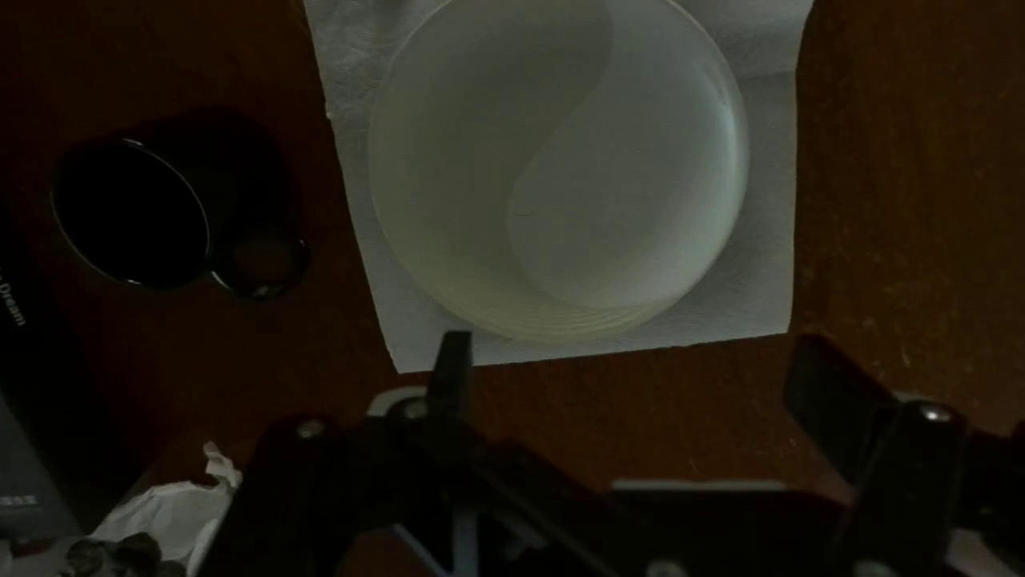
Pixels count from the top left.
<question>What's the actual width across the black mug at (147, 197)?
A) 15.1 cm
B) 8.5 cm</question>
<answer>B) 8.5 cm</answer>
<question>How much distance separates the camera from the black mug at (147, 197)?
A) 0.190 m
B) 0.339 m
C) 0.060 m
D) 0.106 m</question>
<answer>B) 0.339 m</answer>
